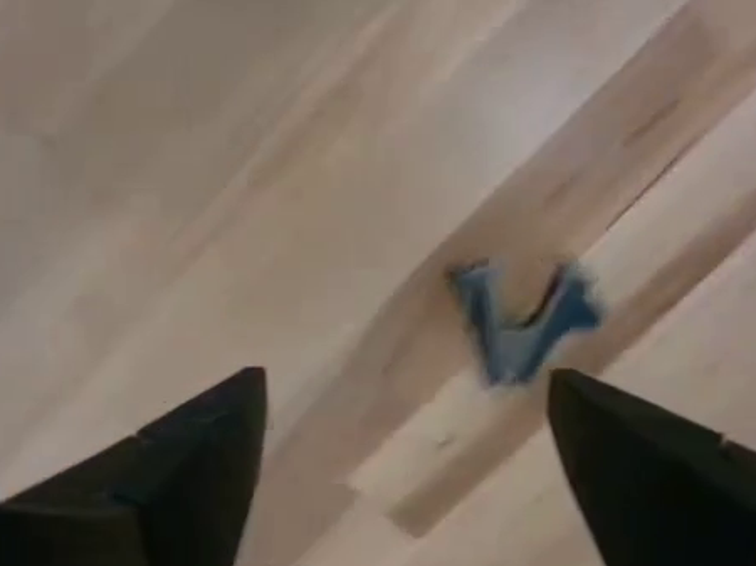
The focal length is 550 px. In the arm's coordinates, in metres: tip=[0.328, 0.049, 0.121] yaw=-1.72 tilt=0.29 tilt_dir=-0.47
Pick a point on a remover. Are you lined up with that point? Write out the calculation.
Remover: pixel (506, 356)
Going straight down, the gripper lands at: (359, 332)
Offset right in the image ≈ 0.057 m
Offset up in the image ≈ -0.009 m
Image right, in the arm's axes = (cos(yaw), sin(yaw)) = (cos(-1.72), sin(-1.72)) = (-0.149, -0.989)
Image up, in the arm's axes = (-sin(yaw), cos(yaw)) = (0.989, -0.149)
Move = offset right · image right + offset up · image up = 0.057 · (-0.149, -0.989) + (-0.009) · (0.989, -0.149) = (-0.017, -0.055) m
New position = tip + move = (0.328, 0.049) + (-0.017, -0.055) = (0.311, -0.006) m
Distance to move = √((-0.017)² + (-0.055)²) = 0.058 m
Lined up (within 0.02 m)? 0.058 ≥ 0.02, so no
